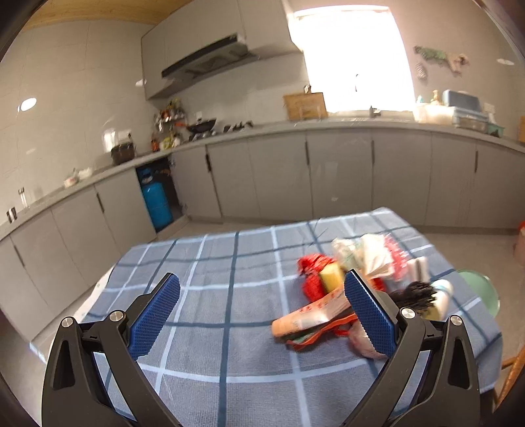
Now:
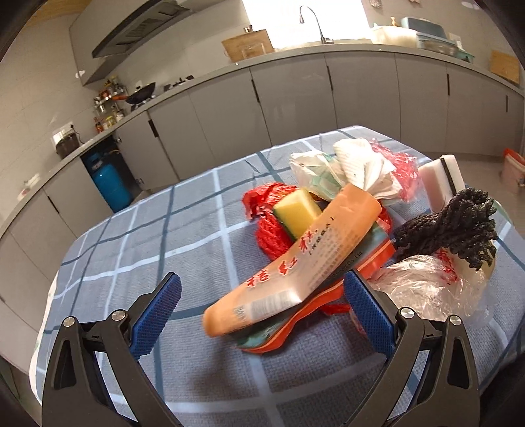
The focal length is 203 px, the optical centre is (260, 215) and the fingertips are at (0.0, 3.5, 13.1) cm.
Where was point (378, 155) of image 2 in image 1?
[385, 250]
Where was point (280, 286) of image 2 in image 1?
[317, 313]
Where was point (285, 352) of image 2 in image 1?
[311, 351]
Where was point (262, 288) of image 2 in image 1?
[307, 313]
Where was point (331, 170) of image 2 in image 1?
[355, 254]
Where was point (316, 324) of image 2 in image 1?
[330, 339]
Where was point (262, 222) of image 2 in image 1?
[308, 279]
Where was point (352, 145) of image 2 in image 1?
[372, 239]
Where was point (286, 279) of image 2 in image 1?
[320, 311]
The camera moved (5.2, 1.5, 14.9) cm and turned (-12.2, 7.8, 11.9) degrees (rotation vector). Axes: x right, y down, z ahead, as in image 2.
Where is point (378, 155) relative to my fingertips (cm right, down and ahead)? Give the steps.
Same point in image 1: (385, 250)
Lens distortion: too large to triangulate
Depth ~ 18.3 cm
Right of the camera ~ 12.7 cm
Down from the camera ~ -6.4 cm
Offset = (right, down, depth) - fingertips = (12.7, -6.4, 18.3) - (0.0, 3.5, 13.1) = (12.7, -9.9, 5.2) cm
Is that point where the fingertips would close? no
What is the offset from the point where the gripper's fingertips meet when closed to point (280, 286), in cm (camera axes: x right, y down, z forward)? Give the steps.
Same point in image 1: (317, 313)
Lens distortion: too large to triangulate
Depth ~ 13.6 cm
Right of the camera ~ 1.4 cm
Down from the camera ~ 5.0 cm
Offset = (right, down, depth) - fingertips = (1.4, 5.0, 13.6) - (0.0, 3.5, 13.1) = (1.4, 1.5, 0.5) cm
Is that point where the fingertips would close? maybe
